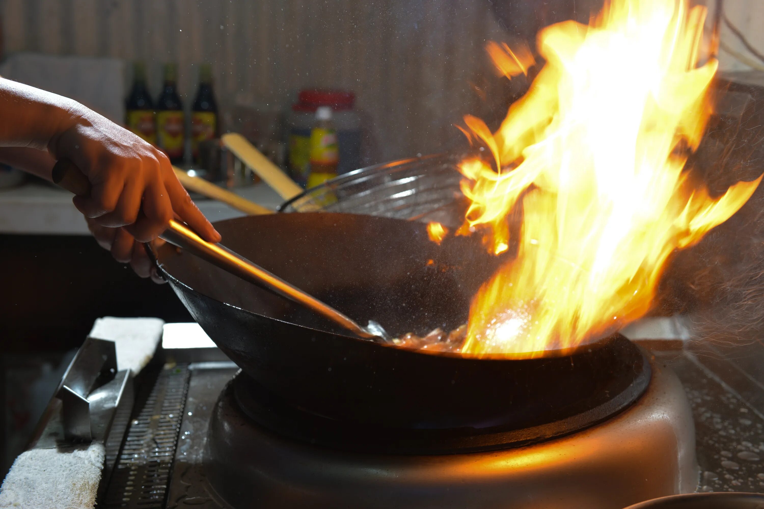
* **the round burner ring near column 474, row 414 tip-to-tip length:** 12.8 inches
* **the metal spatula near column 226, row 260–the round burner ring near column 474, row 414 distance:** 9.7 inches
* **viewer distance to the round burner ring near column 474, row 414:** 31.1 inches
